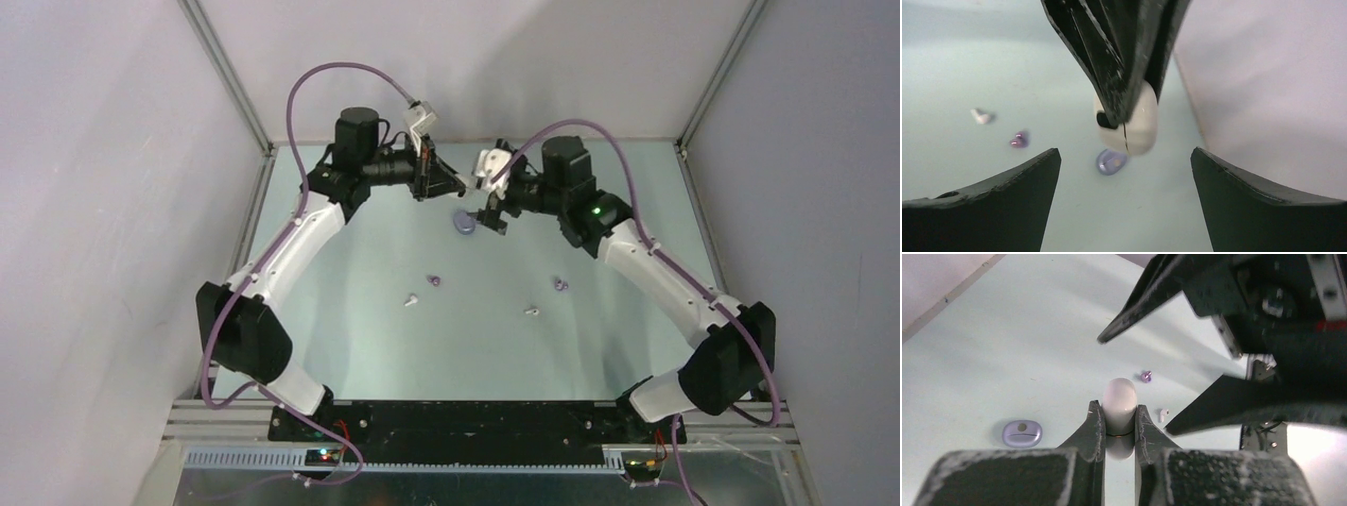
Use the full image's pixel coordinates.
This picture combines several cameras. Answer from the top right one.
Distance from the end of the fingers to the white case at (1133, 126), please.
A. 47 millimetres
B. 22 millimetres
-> B
